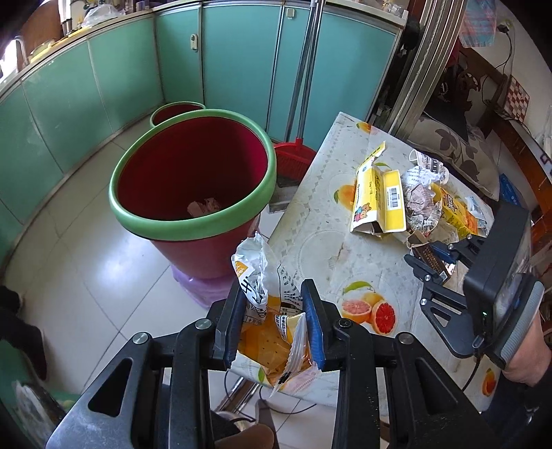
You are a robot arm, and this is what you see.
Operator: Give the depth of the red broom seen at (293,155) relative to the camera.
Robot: It's 0.77 m away.
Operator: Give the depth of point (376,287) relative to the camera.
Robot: It's 0.23 m away.
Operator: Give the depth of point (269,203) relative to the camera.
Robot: It's 0.82 m away.
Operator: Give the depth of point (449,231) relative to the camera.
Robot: It's 0.25 m away.
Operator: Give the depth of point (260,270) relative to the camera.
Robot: It's 0.10 m away.
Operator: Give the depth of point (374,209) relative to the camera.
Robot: It's 0.24 m away.
